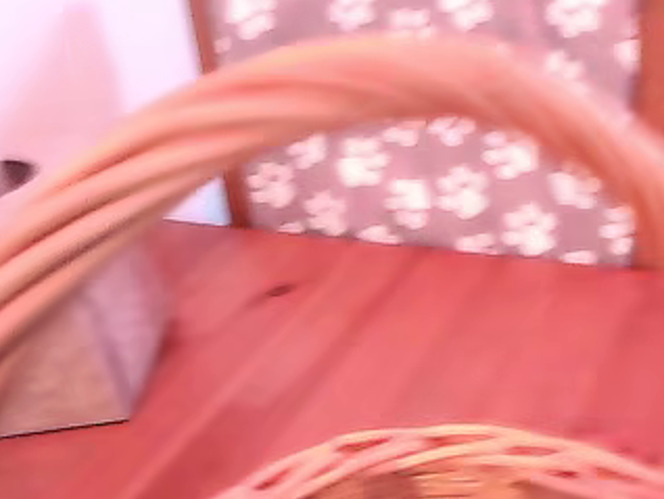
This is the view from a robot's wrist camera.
the tissue box near (80, 347) to point (191, 324) straight line (centimetres): 10.6
3D dist point (199, 420) to point (216, 383) (centimetres): 3.0
depth reading for point (353, 355) (centimetres): 52.1
distance from camera to point (199, 420) (centimetres): 50.3
which farther point (191, 324) vs point (236, 408): point (191, 324)
distance from point (182, 328) to point (353, 355) (centimetres): 11.9
range to the tissue box near (80, 347) (centimetres): 49.0
camera depth of point (268, 439) (centimetres): 47.6
